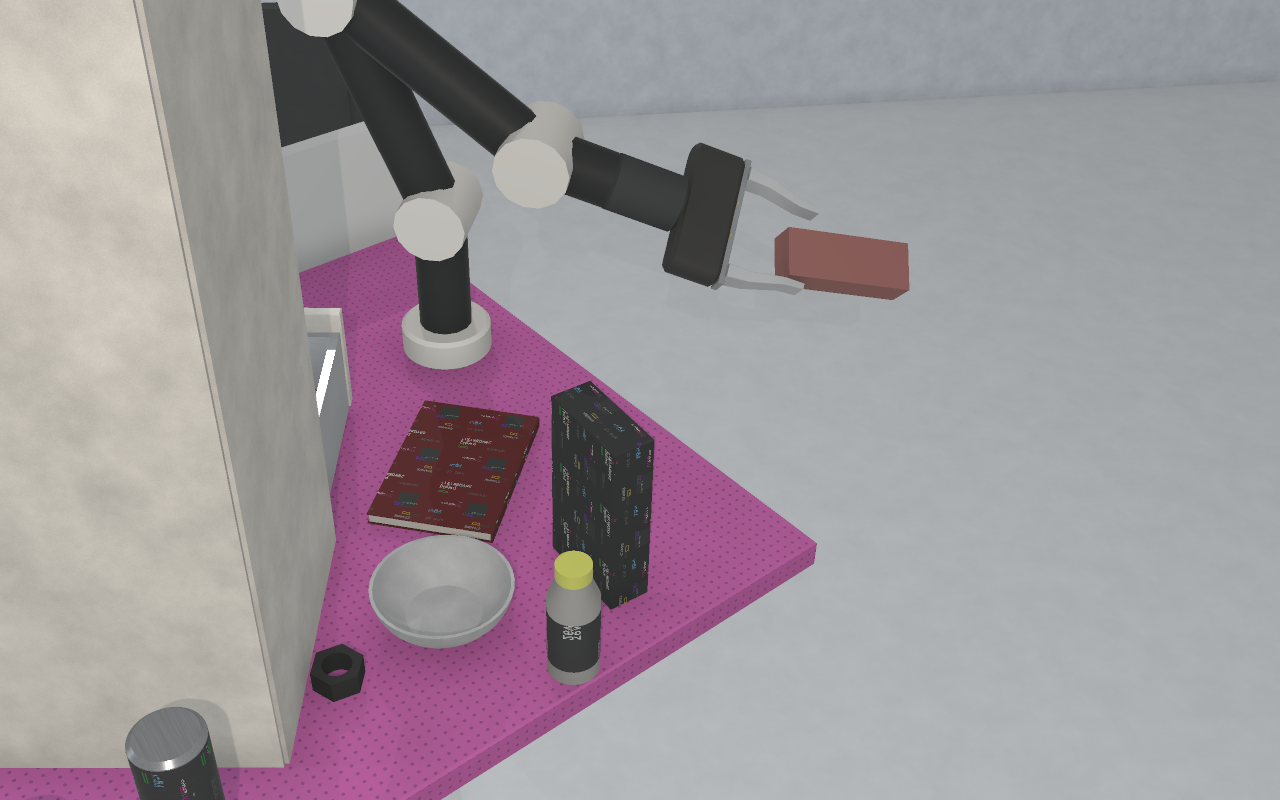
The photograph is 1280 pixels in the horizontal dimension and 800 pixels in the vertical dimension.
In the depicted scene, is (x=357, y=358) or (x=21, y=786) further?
(x=357, y=358)

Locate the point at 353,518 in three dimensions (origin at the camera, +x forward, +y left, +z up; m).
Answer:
(1.299, 0.264, -0.109)

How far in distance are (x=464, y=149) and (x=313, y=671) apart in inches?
113.04

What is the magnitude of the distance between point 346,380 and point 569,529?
0.31 m

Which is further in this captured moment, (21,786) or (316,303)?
(316,303)

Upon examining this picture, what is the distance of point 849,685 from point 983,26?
2.37m

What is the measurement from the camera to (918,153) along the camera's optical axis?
390.7cm

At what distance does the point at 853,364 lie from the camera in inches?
122.62

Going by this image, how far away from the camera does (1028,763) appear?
2269mm

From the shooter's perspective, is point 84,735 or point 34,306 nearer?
point 34,306

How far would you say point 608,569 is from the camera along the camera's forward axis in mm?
1193

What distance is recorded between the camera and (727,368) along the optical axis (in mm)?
3089

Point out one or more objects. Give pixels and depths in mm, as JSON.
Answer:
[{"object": "bowl", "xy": [442, 590], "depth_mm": 1225}, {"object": "block", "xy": [843, 263], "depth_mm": 1371}]

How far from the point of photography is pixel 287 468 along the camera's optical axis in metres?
1.06

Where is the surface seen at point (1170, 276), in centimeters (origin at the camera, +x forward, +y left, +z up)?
(344.2, -129.5, 30.1)

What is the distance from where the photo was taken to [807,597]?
254.7 centimetres

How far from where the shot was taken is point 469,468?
134.2 centimetres

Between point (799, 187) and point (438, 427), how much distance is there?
2498 millimetres
